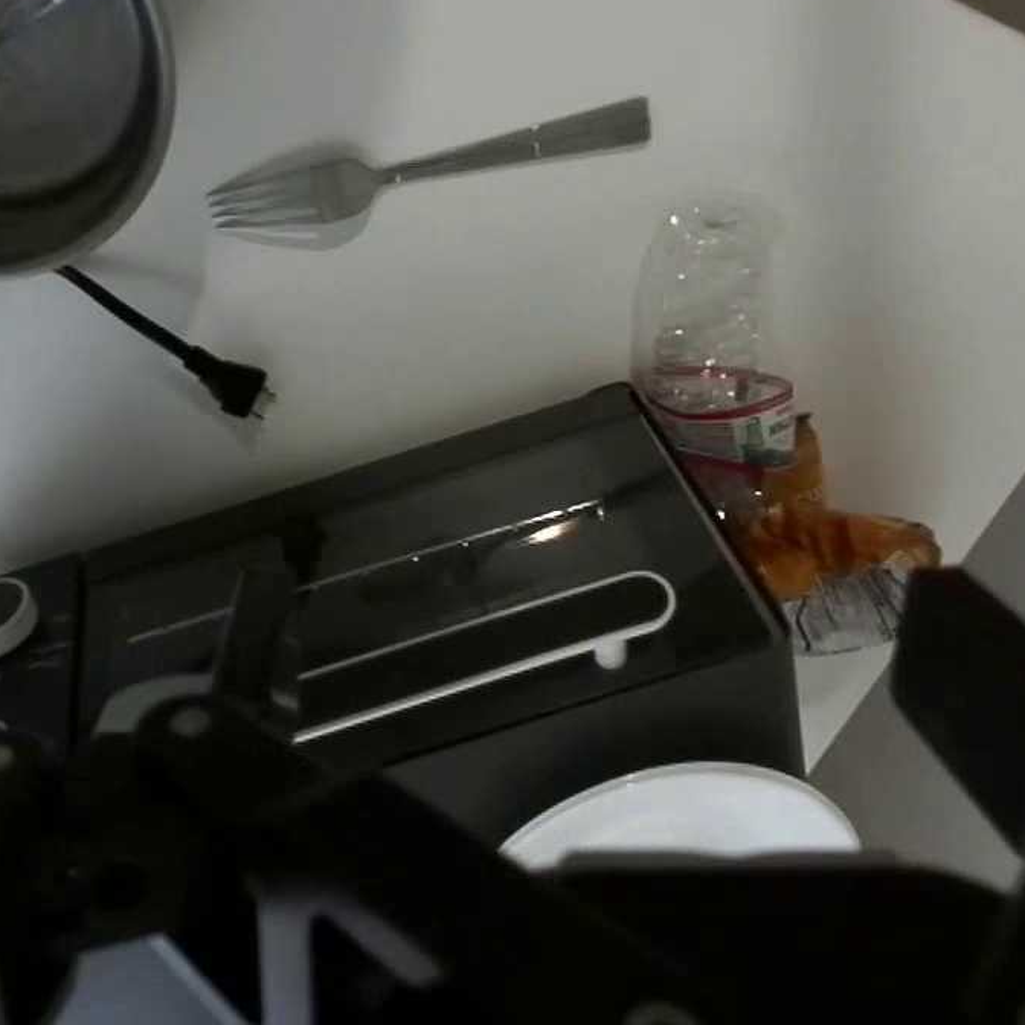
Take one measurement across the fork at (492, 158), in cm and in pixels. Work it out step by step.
Actual size ≈ 20.9 cm
Endpoints: (211, 215), (651, 126)
Size in the image = √((651 − 211)² + (215 − 126)²) = 449 px
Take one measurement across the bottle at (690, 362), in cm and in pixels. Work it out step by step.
Actual size ≈ 7.5 cm
Endpoints: (634, 369), (773, 354)
Size in the image = √((773 − 634)² + (369 − 354)²) = 140 px
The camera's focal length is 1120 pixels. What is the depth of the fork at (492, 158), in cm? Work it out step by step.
Distance from the camera = focal length × actual size ÷ size in the image = 1120 × 20.9 ÷ 449 = 52.1 cm
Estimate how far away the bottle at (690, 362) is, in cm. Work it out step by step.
Distance from the camera = focal length × actual size ÷ size in the image = 1120 × 7.5 ÷ 140 = 60.0 cm
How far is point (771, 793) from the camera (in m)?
0.42
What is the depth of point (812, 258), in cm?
56.7
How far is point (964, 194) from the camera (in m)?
0.56
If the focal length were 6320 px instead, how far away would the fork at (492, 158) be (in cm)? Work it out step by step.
Distance from the camera = focal length × actual size ÷ size in the image = 6320 × 20.9 ÷ 449 = 294.2 cm
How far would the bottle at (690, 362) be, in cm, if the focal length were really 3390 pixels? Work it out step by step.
Distance from the camera = focal length × actual size ÷ size in the image = 3390 × 7.5 ÷ 140 = 181.6 cm
